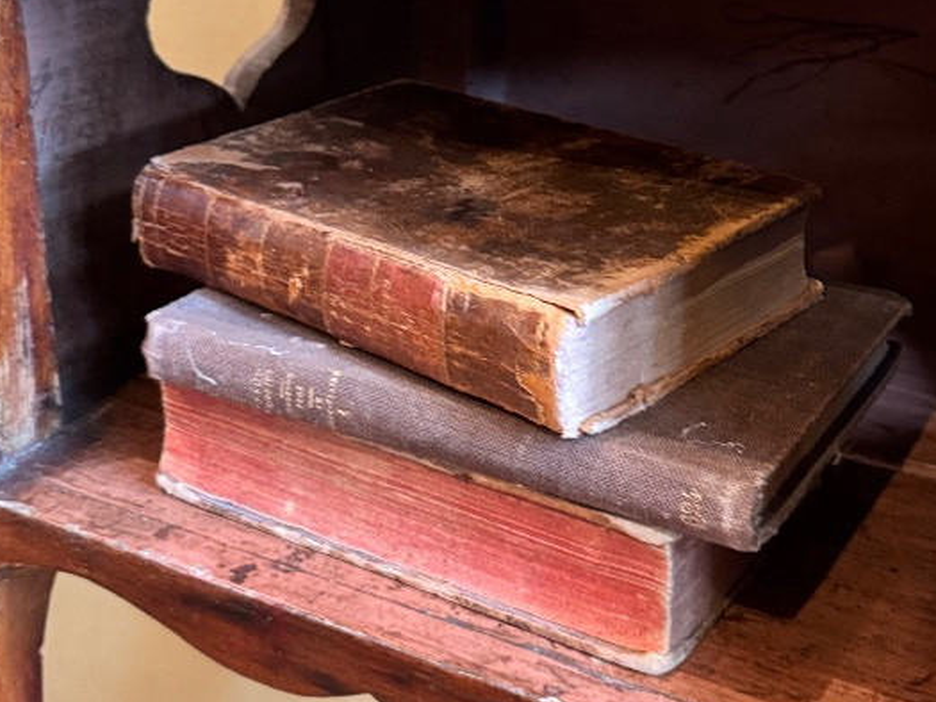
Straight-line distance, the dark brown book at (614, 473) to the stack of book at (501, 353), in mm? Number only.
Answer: 44
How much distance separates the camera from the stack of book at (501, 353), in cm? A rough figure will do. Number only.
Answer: 53
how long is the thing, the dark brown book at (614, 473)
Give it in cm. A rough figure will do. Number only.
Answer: 19
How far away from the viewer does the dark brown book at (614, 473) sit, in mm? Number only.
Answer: 536
